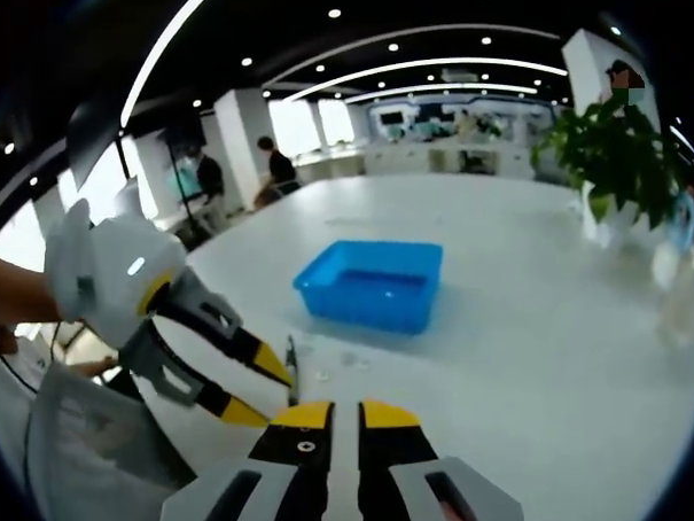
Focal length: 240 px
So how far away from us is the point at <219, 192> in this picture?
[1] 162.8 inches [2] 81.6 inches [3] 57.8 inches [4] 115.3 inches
2
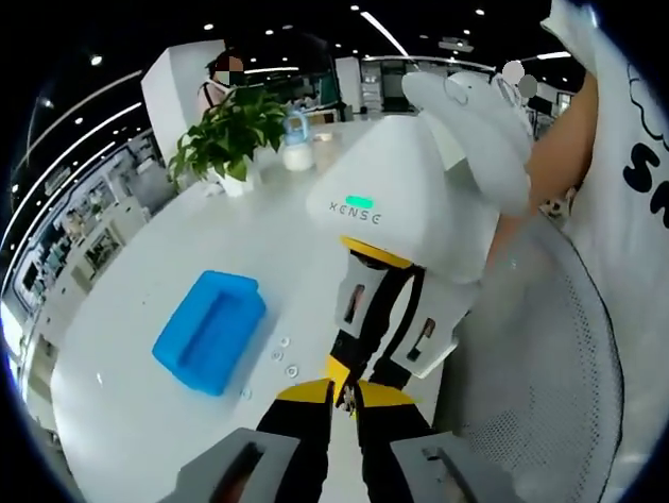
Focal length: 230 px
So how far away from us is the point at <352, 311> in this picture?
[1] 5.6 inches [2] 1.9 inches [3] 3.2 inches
1
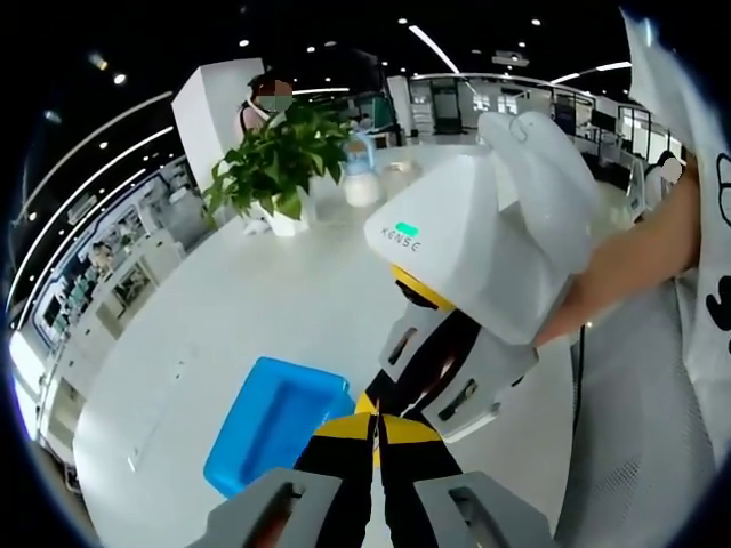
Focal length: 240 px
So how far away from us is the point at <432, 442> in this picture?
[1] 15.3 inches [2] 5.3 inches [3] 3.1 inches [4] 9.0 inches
3
